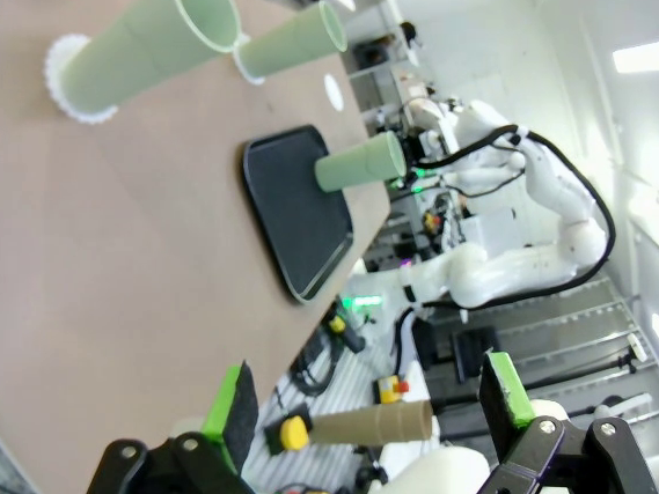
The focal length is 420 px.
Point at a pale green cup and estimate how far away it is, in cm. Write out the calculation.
Location: (376, 160)
Opposite edges: (315, 174), (403, 152)
Span in the image = √((403 − 315)² + (174 − 152)²) = 91 px
Actual span ≈ 17.2 cm
Distance from the camera = focal length × actual span ÷ span in the image = 420 × 17.2 ÷ 91 = 79.4 cm
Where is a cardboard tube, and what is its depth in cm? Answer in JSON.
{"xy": [402, 421], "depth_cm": 76.1}
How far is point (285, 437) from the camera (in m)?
0.708
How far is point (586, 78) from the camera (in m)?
3.787
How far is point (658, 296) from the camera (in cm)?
342.2
